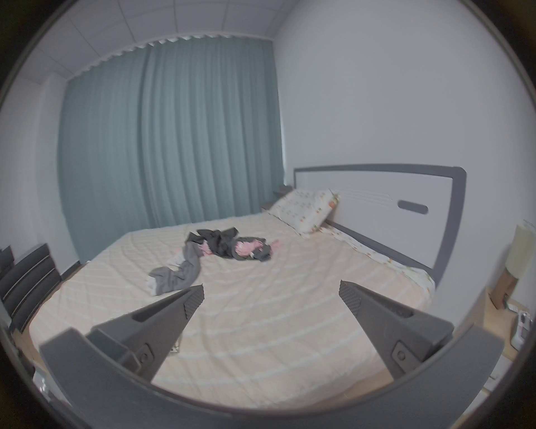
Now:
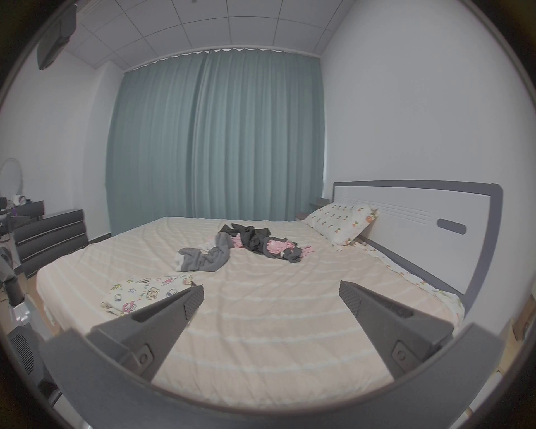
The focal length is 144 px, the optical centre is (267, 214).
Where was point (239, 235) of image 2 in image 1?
[206, 242]
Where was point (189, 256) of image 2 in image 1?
[160, 277]
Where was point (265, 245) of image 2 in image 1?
[234, 248]
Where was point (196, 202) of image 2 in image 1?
[156, 209]
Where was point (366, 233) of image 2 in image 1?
[330, 217]
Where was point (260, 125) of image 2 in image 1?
[213, 117]
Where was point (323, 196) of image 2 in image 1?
[285, 183]
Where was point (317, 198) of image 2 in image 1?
[279, 185]
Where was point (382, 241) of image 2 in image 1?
[346, 223]
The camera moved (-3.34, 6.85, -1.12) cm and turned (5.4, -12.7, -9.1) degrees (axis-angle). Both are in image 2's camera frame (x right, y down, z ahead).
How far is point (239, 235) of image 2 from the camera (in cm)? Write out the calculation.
Match in image 1: (206, 242)
Lens distortion: small
Corrected for the turn = (206, 242) rotated by (-5.4, 12.7, 9.1) degrees = (236, 247)
Parallax in y = 247 − 235 = 12 px
Pixels from centre = 247 − 214 = 33 px
Depth = (focal length × move down − pixels from centre × move ahead) / parallax = (144 × 6.85 − 33 × (-1.12)) / 12 = (986.4 − (-36.96)) / 12 = 1023.36 / 12 = 85.3 cm
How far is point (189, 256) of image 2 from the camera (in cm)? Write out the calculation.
Match in image 1: (160, 277)
Lens distortion: too large to triangulate
Depth ≈ 58.1 cm
